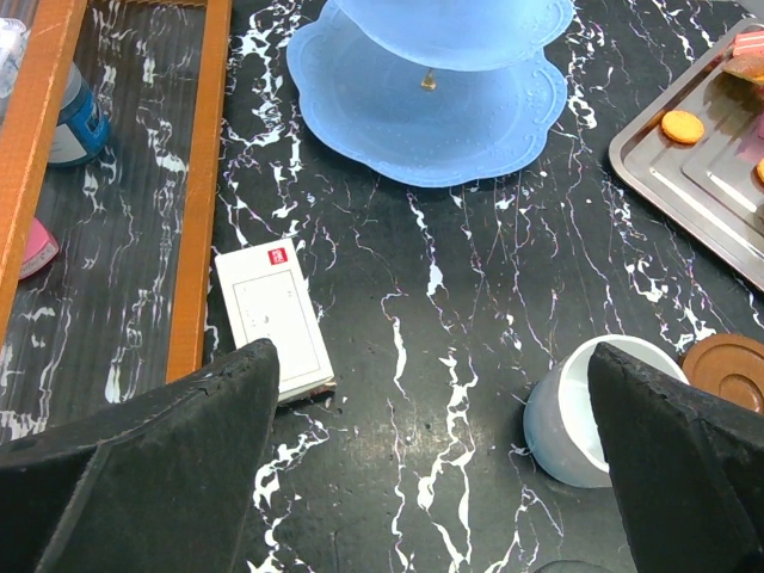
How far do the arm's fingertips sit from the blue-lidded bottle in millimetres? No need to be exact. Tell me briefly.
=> I'd put it at 370 mm.
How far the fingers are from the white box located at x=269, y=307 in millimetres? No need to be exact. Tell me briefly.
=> About 234 mm from the white box.
